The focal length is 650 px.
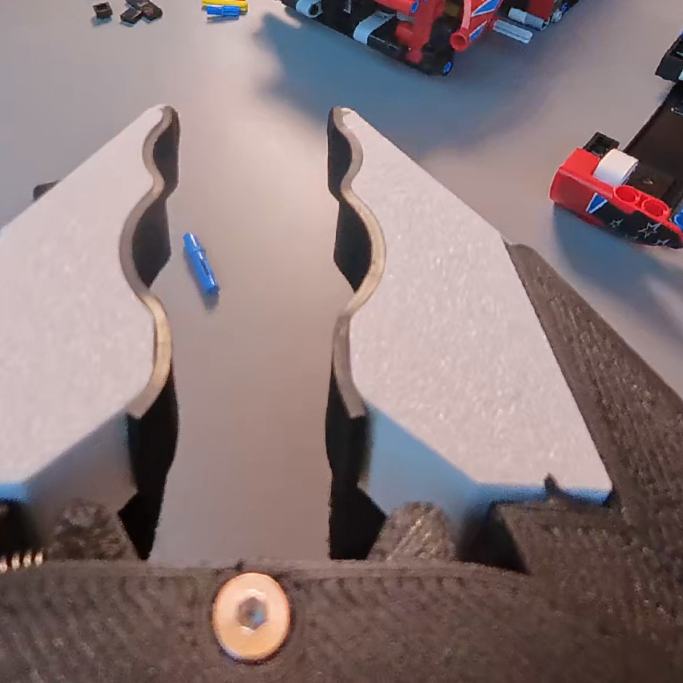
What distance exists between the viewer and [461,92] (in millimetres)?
255

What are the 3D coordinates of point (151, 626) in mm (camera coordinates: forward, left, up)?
(55, 15, -20)

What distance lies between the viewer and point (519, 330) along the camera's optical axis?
86mm

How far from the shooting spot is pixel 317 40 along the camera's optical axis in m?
0.270

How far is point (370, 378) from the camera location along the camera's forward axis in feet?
0.258

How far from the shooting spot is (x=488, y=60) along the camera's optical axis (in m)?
0.266

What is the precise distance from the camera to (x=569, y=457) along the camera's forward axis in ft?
0.246

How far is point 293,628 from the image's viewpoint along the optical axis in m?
0.057

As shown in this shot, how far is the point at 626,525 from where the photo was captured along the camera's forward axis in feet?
0.232

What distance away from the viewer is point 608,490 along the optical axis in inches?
2.88
